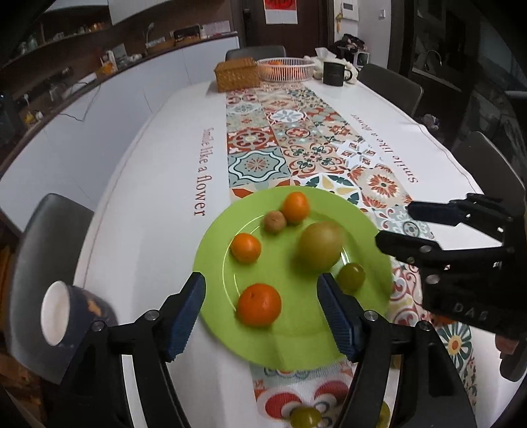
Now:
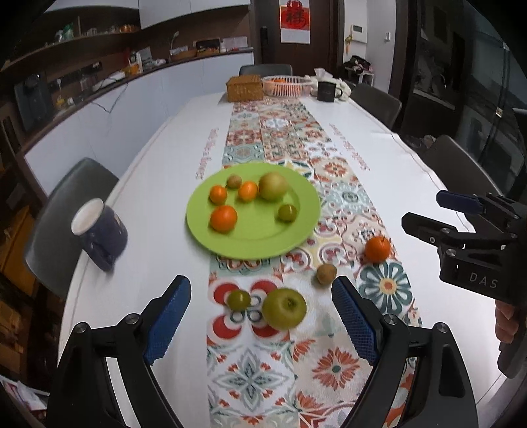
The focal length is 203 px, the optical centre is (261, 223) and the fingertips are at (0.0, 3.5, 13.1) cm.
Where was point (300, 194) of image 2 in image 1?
[359, 237]
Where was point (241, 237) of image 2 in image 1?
[294, 330]
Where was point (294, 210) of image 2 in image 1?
[360, 270]
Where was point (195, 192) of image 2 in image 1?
[203, 243]
